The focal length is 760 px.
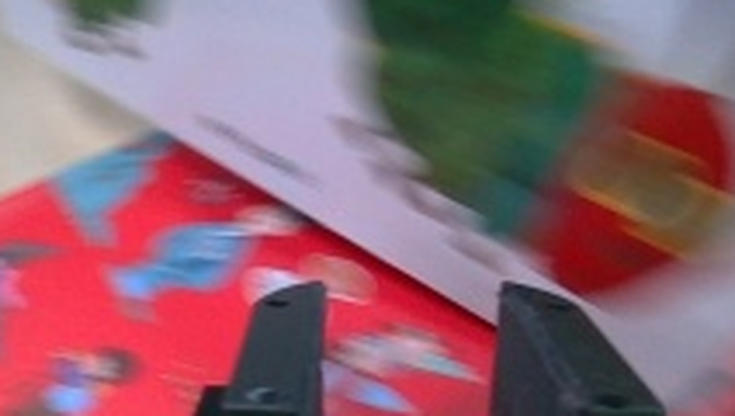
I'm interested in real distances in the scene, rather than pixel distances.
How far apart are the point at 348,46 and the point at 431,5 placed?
1.9cm

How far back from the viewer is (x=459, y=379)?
0.473 feet

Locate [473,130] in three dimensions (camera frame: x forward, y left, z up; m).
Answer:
(0.128, -0.017, 0.013)

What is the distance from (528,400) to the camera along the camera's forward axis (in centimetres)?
8.4

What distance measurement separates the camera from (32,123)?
8.46 inches

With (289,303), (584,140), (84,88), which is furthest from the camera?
(84,88)

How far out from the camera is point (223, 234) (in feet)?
0.56

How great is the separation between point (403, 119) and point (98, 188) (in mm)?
87

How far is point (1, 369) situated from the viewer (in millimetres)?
148

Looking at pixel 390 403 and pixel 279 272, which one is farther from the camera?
pixel 279 272

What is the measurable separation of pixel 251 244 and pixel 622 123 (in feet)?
0.29

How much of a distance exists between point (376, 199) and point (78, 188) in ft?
0.26

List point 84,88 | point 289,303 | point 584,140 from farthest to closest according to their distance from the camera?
point 84,88, point 584,140, point 289,303

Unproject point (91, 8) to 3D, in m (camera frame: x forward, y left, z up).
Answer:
(0.174, 0.063, 0.045)

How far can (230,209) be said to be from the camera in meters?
0.18

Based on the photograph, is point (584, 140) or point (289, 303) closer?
point (289, 303)

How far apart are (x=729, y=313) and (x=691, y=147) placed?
2.7cm

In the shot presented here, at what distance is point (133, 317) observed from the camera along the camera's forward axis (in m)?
0.16

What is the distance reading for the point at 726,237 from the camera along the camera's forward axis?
4.32 inches

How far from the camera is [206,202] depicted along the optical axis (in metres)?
0.18

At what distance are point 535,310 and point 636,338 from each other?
46 mm

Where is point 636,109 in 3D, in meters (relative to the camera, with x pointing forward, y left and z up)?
(0.109, -0.037, 0.014)

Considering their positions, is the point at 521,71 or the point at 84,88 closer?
the point at 521,71
